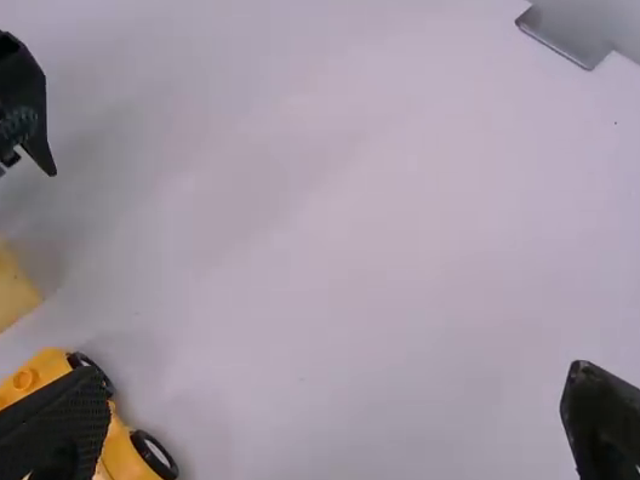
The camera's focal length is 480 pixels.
How much does the wrist need to advance for the fingertips to be even with the yellow car at pixel (138, 470)? Roughly is fine. Answer: Around 52 millimetres
Left or right: where is the yellow car at pixel (138, 470) relative to the jaws? Answer: Left
Operator here: in the gripper camera, should I jog up or down to aim at the yellow car at pixel (138, 470)? Answer: Down
